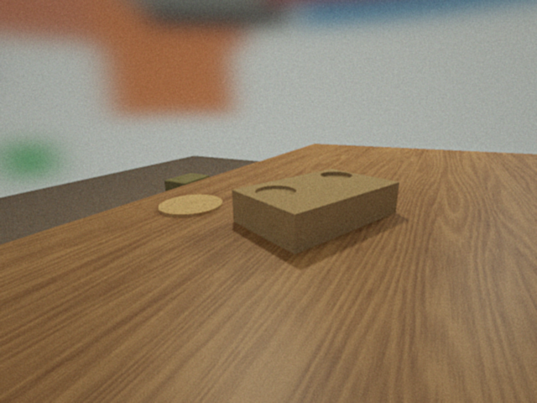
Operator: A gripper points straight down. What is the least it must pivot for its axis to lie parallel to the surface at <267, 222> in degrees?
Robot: 0
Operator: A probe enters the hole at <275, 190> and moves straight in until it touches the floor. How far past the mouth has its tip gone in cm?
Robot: 0.4
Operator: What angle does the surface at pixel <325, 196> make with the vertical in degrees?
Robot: 90
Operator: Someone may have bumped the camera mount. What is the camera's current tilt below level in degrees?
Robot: 18
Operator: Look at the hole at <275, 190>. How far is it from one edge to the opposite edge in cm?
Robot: 4.9
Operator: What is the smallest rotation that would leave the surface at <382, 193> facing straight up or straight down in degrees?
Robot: 90
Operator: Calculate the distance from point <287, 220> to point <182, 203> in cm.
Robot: 20.5
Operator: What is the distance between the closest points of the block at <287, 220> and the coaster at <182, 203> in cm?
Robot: 4.8
